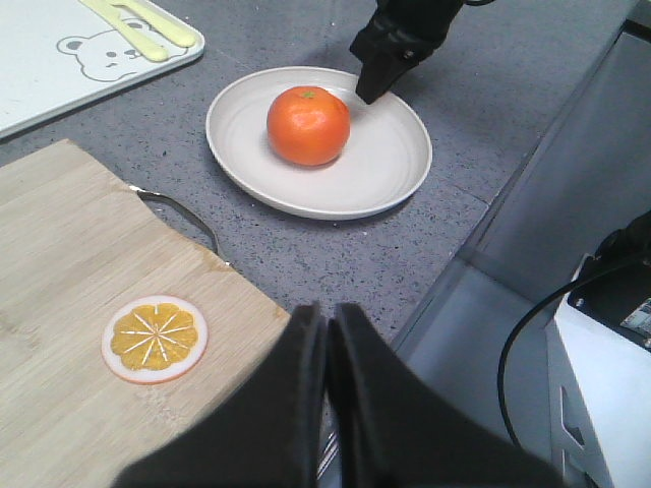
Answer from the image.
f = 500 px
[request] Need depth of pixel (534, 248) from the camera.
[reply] Roughly 128.8 centimetres.
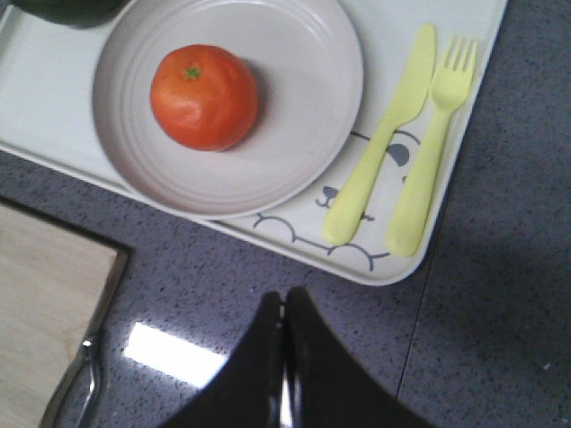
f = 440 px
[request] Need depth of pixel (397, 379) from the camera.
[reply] Roughly 28.8 centimetres.
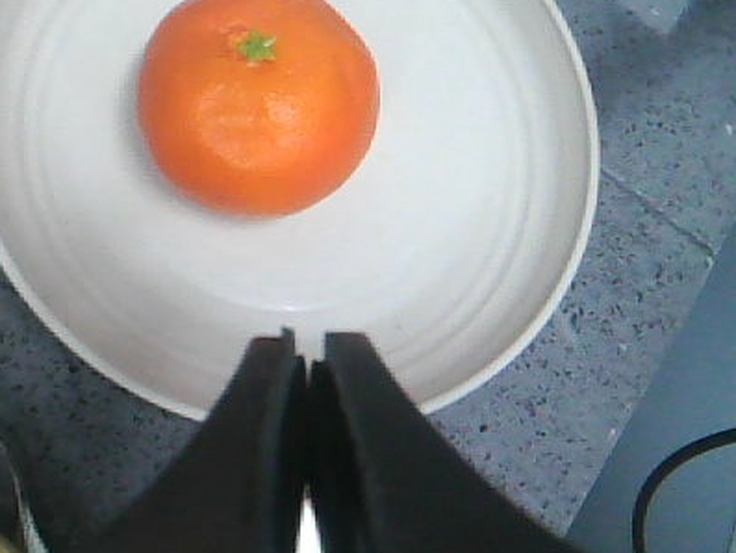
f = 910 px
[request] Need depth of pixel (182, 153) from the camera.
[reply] Roughly 24.6 centimetres.
